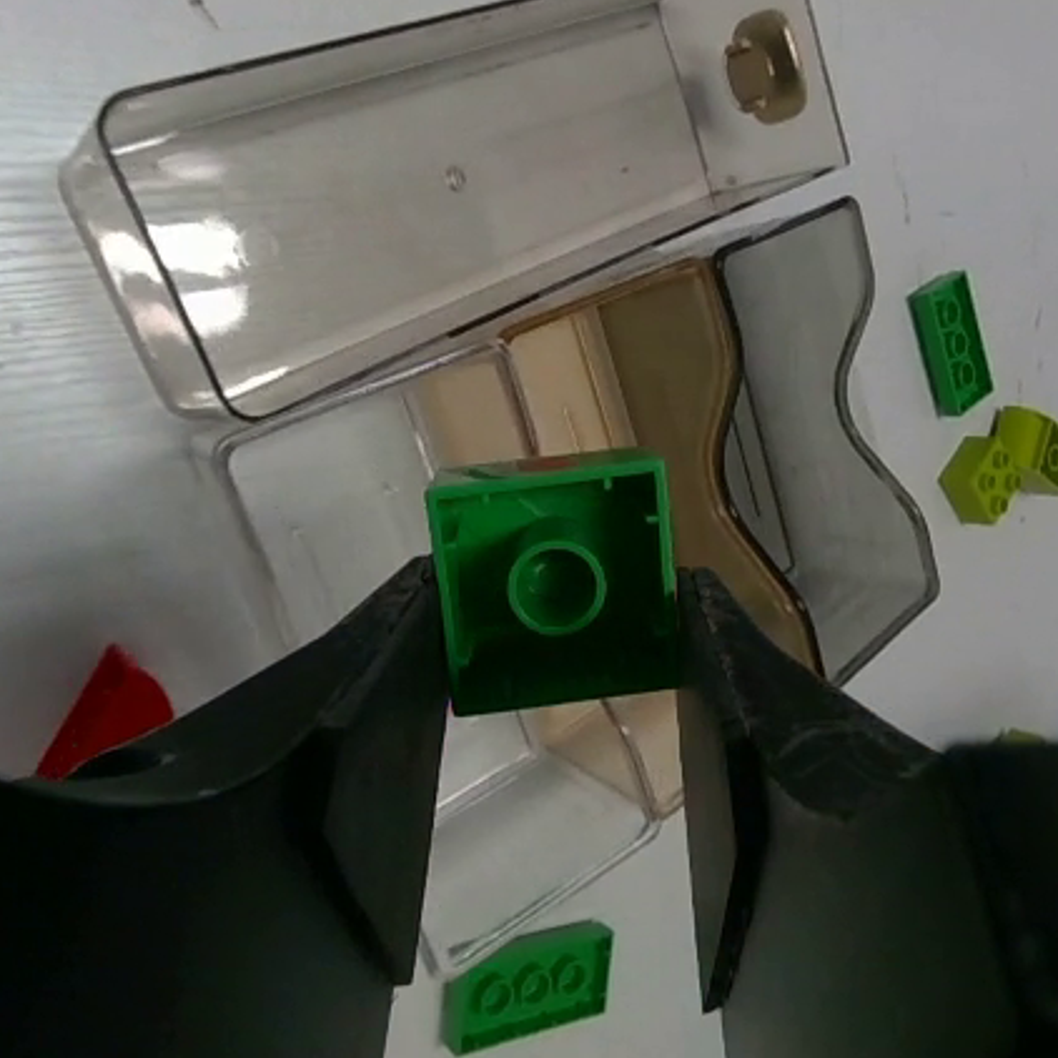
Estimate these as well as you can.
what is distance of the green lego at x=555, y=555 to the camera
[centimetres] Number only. 13.8
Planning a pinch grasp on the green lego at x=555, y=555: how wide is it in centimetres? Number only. 3.2
